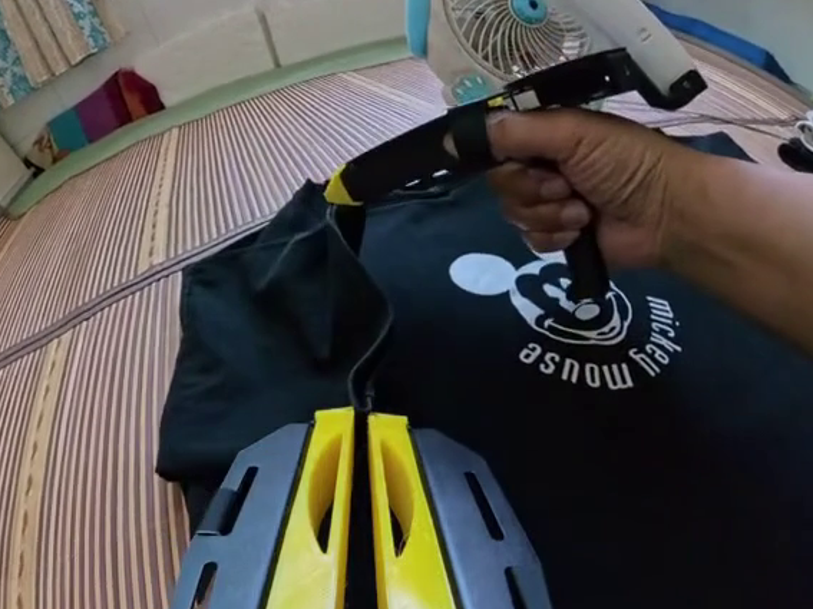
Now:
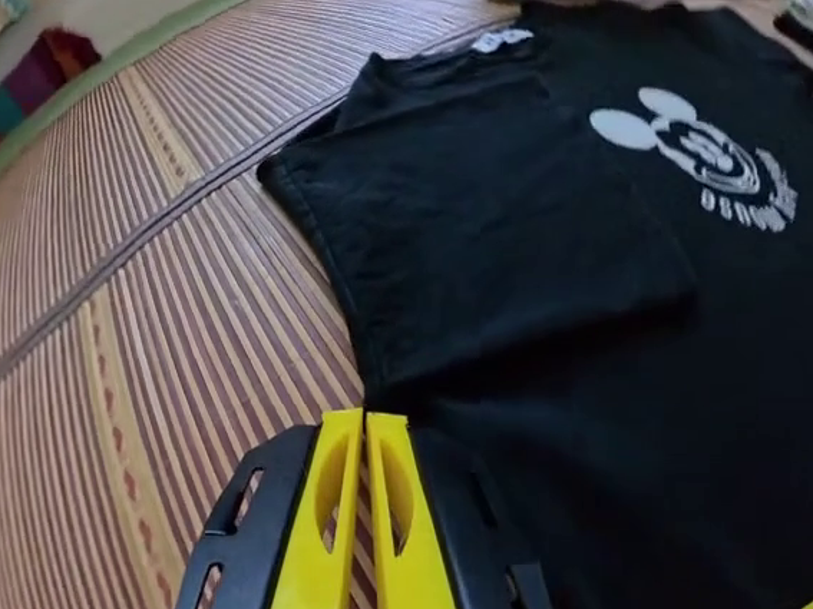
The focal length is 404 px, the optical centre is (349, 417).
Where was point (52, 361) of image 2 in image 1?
[18, 379]
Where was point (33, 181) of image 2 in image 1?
[66, 213]
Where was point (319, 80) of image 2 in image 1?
[277, 193]
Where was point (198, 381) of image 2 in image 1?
[86, 429]
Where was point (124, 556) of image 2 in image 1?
[7, 535]
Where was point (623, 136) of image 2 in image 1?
[475, 282]
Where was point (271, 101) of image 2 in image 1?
[236, 204]
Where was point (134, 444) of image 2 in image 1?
[39, 460]
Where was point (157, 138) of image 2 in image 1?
[153, 213]
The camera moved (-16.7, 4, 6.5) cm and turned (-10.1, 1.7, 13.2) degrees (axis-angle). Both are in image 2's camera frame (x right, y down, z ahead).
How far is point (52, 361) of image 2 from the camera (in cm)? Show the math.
In image 1: (18, 379)
Lens distortion: too large to triangulate
Depth ≈ 38.2 cm
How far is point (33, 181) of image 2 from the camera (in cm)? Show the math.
In image 1: (66, 213)
Lens distortion: too large to triangulate
Depth ≈ 60.7 cm
